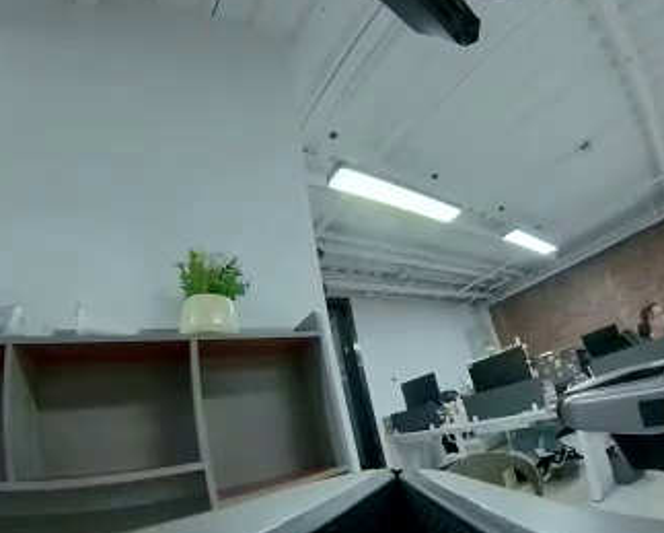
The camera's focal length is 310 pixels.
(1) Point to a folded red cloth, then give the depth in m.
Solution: I can't tell, because I don't see any folded red cloth.
